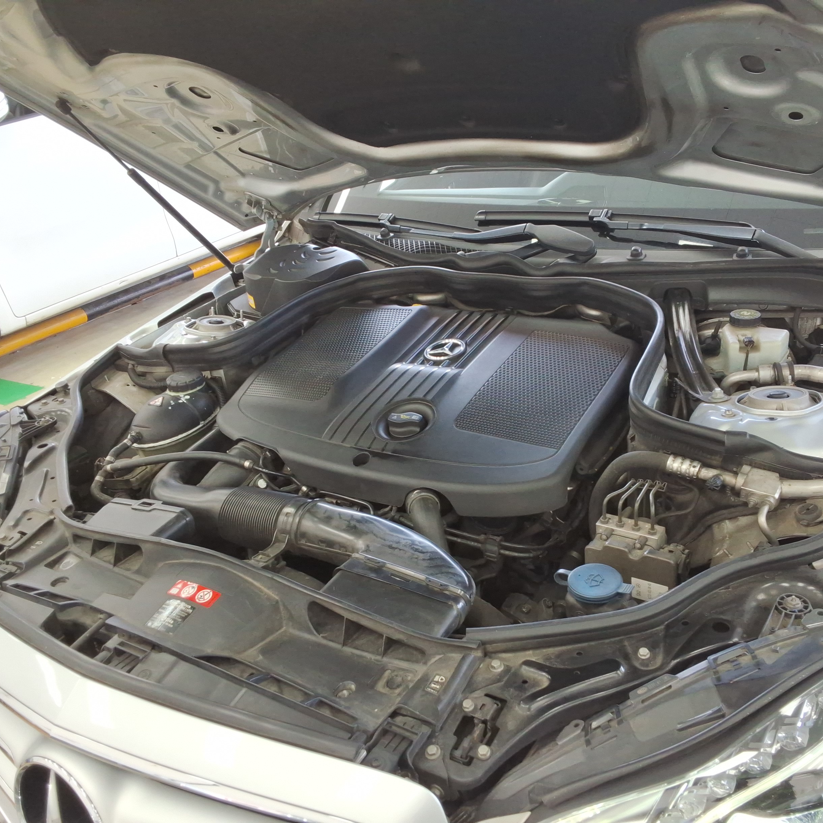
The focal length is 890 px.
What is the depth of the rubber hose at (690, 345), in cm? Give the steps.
Edges: (669, 289), (703, 400)
Real size: about 19.6 cm
Apparent size = sqrt((703 - 669)^2 + (400 - 289)^2) = 116 px
Depth = focal length * real size / apparent size = 890 * 19.6 / 116 = 150.4 cm
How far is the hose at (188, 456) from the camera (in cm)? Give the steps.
Edges: (104, 465), (252, 461)
Real size: about 25.0 cm
Apparent size = sqrt((252 - 104)^2 + (465 - 461)^2) = 148 px
Depth = focal length * real size / apparent size = 890 * 25.0 / 148 = 150.3 cm
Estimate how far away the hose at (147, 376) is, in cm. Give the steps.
Edges: (127, 367), (174, 371)
Real size: about 9.7 cm
Apparent size = sqrt((174 - 127)^2 + (371 - 367)^2) = 47 px
Depth = focal length * real size / apparent size = 890 * 9.7 / 47 = 183.7 cm
